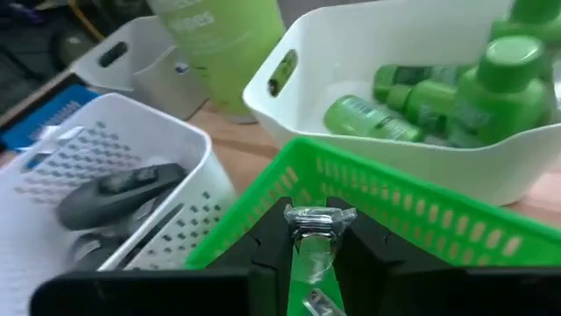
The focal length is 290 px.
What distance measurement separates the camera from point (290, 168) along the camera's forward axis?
196mm

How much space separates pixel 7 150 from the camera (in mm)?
479

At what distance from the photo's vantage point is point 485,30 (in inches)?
8.41

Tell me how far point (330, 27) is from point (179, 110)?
0.203 meters

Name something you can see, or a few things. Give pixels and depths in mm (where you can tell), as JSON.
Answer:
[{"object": "dark grey oval case", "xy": [118, 188], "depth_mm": 252}, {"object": "green mesh basket", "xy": [394, 211]}, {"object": "small clear packet", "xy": [316, 239]}, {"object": "white tub", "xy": [351, 53], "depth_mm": 278}, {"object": "green tubes", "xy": [412, 109], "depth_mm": 216}, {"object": "white perforated basket", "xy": [188, 153]}]

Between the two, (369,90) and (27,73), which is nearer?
(369,90)

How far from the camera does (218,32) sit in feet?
0.780

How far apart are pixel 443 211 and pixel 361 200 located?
0.053 m

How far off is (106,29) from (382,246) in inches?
105.61

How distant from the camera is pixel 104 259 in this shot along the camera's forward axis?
0.203 metres

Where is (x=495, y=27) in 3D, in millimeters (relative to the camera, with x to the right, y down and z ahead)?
(127, -79, 170)

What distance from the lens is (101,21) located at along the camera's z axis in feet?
6.850

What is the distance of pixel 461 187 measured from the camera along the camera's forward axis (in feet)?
0.554

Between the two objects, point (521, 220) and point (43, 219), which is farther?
point (43, 219)

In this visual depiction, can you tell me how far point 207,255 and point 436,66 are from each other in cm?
23.9

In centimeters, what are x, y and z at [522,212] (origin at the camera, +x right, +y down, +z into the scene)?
(14.8, 3.5, 17.6)

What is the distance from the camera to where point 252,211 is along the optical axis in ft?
0.591

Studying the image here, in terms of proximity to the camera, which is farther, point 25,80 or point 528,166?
point 25,80
